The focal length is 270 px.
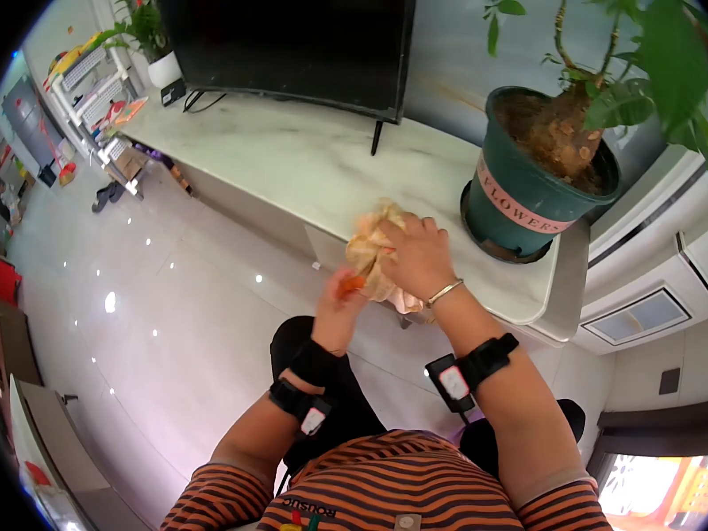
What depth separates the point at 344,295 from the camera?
421 mm

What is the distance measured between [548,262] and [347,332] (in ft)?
1.19

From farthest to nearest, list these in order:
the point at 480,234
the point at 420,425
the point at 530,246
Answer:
the point at 420,425 → the point at 480,234 → the point at 530,246

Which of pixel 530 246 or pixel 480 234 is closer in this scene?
pixel 530 246

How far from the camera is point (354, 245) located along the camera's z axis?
0.42 m

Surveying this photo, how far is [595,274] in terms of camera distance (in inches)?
17.53

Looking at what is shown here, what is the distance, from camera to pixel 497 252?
396mm

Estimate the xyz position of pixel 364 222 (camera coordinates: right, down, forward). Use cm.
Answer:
(1.5, -6.3, 39.6)

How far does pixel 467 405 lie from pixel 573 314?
1.072 ft

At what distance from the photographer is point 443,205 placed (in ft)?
1.47

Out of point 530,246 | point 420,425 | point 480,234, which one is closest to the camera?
point 530,246

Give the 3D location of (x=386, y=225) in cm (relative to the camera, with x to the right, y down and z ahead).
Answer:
(4.6, -5.9, 39.2)

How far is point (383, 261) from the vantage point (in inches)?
15.09

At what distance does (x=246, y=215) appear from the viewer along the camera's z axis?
74.6 centimetres

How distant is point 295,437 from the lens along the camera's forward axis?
0.985ft

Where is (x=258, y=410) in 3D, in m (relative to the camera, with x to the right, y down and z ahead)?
(-0.128, 0.188, 0.304)

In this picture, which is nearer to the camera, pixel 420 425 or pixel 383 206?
pixel 383 206

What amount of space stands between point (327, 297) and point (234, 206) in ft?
1.80

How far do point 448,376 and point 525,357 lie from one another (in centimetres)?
9.3

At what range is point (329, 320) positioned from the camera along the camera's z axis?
13.67 inches

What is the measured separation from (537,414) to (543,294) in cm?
23.6

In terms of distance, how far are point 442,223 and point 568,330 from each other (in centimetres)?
32.8
